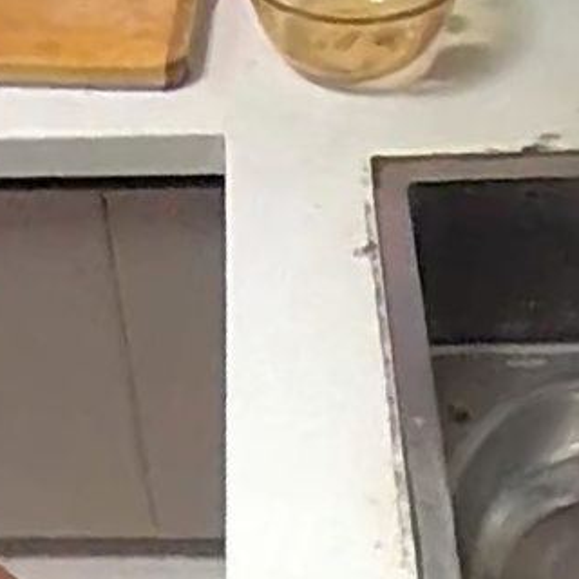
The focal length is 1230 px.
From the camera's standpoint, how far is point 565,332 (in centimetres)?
98.1

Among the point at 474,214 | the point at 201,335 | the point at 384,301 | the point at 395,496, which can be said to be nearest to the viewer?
the point at 395,496

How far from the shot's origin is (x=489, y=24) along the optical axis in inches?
40.37

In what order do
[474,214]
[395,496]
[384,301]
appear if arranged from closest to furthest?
[395,496], [384,301], [474,214]

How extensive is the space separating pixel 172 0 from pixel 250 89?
10.0 cm

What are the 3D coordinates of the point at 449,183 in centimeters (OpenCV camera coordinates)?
(11.5, -7.6, 89.0)

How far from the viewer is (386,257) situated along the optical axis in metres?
0.842

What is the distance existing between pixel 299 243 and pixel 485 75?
229 millimetres

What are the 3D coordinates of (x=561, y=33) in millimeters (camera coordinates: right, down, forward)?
(219, -206, 996)

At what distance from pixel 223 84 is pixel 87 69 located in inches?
4.37

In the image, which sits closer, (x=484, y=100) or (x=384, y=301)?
(x=384, y=301)

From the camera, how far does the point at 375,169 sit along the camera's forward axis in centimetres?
90.2

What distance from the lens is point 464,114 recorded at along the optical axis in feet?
3.032

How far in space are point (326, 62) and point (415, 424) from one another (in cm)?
33.1

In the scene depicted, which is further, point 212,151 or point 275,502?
point 212,151

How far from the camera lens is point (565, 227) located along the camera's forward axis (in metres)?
0.901

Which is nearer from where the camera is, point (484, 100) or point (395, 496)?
point (395, 496)

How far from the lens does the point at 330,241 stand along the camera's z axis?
2.813 feet

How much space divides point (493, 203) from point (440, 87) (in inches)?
4.49

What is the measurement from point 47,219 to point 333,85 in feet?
1.055

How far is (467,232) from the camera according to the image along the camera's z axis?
3.001 feet

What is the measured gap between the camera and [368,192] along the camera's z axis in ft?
2.921

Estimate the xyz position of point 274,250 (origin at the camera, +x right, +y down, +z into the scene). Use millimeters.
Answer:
(-11, -28, 870)
